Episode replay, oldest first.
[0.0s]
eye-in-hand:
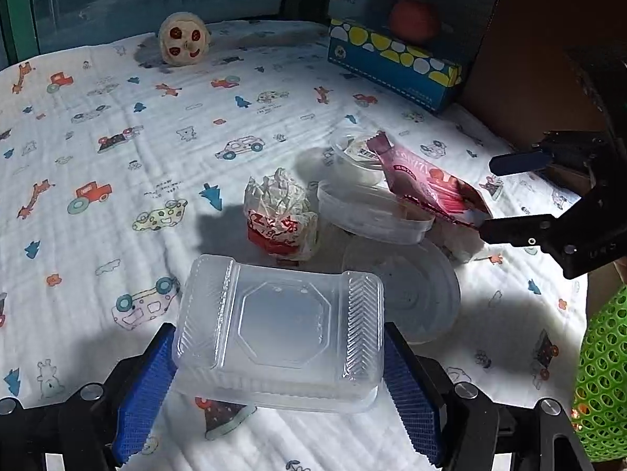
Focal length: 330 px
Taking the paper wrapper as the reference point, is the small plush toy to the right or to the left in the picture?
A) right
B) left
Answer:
B) left
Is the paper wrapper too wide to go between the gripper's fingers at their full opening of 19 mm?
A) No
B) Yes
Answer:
B) Yes
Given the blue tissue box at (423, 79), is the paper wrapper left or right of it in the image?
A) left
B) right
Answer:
A) left
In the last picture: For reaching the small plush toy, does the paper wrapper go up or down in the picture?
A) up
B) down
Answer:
A) up
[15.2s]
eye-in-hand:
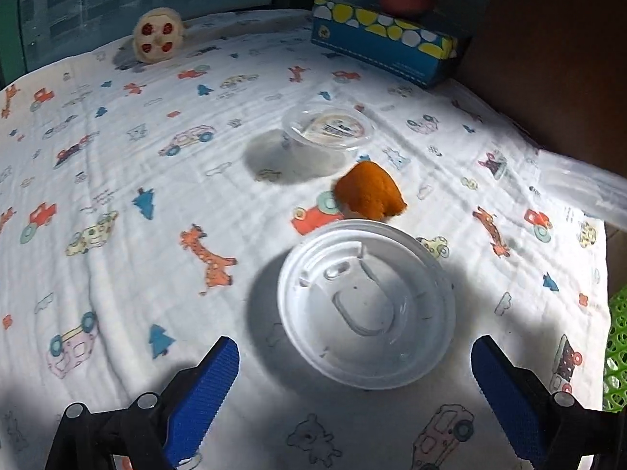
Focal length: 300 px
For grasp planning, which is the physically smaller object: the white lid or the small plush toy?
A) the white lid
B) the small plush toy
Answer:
B) the small plush toy
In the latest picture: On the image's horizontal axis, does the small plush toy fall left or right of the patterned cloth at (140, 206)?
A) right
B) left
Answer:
A) right
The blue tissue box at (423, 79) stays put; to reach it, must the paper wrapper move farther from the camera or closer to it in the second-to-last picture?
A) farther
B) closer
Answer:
A) farther
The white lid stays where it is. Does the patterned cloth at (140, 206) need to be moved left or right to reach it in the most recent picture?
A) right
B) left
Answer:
A) right
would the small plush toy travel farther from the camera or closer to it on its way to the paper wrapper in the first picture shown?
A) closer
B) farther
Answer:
A) closer
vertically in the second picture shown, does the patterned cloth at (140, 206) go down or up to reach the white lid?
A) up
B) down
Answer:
B) down
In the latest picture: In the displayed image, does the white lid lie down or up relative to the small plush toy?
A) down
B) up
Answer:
A) down
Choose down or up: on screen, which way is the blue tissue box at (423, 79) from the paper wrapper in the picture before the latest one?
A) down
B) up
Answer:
B) up
